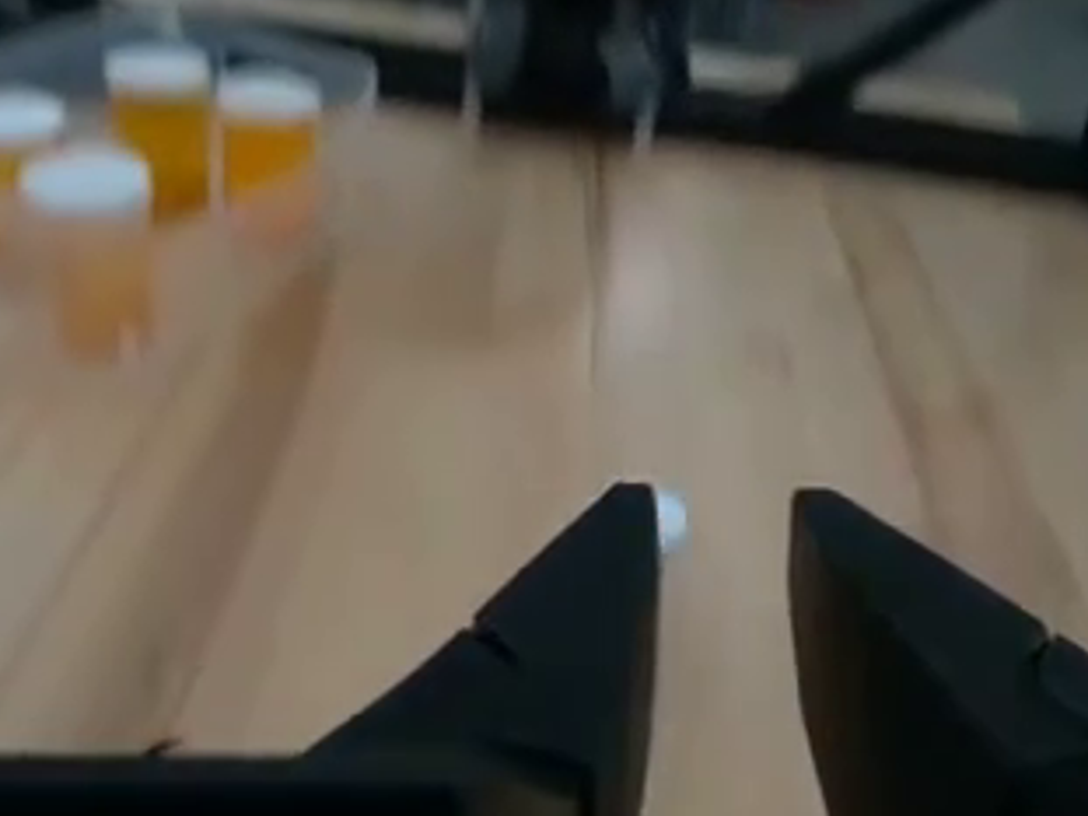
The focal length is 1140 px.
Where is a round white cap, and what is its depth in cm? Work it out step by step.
Pixel: (159, 64)
Opposite edges: (106, 68), (211, 68)
Size in pixels = 211 − 106 = 105 px
Physical size ≈ 4.4 cm
Distance from the camera = focal length × physical size / size in pixels = 1140 × 4.4 / 105 = 47.8 cm
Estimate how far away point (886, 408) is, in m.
0.50
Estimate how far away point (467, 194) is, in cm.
60.5
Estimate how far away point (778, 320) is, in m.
0.55
